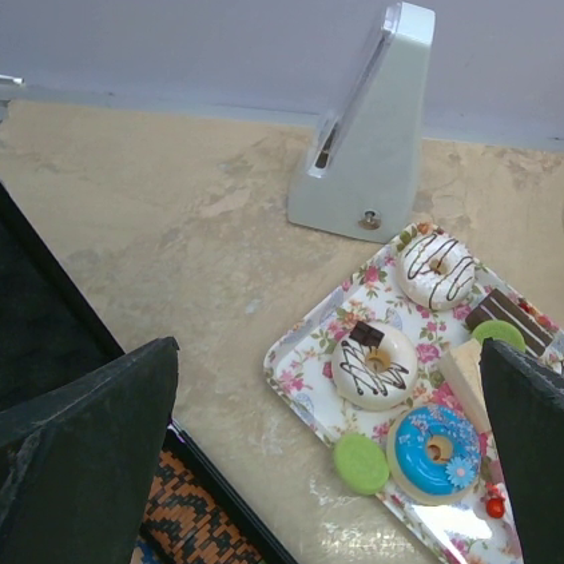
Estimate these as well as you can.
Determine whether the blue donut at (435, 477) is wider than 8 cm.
No.
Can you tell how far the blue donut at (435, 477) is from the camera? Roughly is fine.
~36 cm.
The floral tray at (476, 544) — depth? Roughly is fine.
~37 cm.
